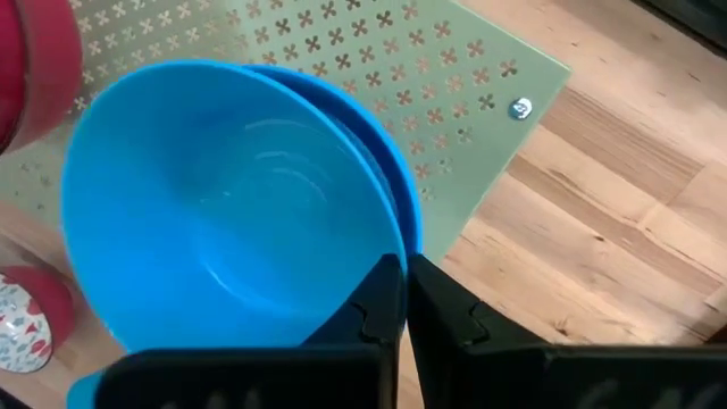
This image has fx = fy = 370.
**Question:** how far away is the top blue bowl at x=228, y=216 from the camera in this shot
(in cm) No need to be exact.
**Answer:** about 15 centimetres

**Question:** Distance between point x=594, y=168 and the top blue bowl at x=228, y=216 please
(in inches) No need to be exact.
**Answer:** about 11 inches

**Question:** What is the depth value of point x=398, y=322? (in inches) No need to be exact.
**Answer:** about 3 inches

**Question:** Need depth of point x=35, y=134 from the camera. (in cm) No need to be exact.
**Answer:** about 16 centimetres

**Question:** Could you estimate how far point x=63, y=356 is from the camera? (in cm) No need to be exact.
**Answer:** about 45 centimetres

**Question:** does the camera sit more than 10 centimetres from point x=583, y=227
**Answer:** yep

